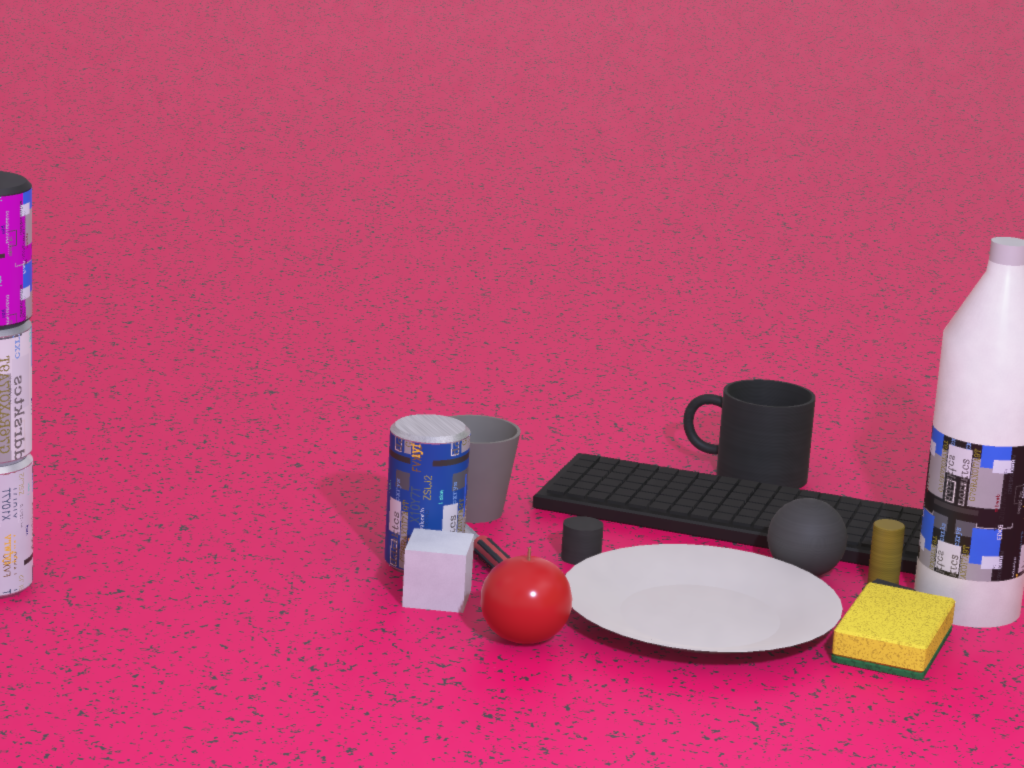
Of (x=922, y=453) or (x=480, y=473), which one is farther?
(x=922, y=453)

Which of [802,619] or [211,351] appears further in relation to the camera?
[211,351]

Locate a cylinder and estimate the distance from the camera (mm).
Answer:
(581,539), 2069 mm

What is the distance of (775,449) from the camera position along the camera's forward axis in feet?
7.436

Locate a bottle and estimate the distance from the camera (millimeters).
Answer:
(979, 452), 1954 millimeters

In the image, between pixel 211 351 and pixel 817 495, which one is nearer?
pixel 817 495

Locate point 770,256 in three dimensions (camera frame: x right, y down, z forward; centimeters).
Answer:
(32.8, -16.2, 313.0)

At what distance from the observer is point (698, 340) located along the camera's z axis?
274.6 cm

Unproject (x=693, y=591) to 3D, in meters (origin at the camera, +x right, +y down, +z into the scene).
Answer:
(0.149, 0.170, 2.025)

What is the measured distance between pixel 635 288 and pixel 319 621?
43.17 inches

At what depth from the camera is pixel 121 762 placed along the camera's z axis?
5.514 ft

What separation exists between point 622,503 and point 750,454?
15.7cm

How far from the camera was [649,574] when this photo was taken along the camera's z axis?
2.041m

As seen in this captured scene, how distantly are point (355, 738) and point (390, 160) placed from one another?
189.4cm

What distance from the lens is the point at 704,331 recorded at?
278.2 centimetres

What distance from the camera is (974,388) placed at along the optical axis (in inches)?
76.46

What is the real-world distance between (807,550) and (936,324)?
88.4 cm

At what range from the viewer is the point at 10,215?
1.847 meters

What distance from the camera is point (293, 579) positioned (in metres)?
2.011
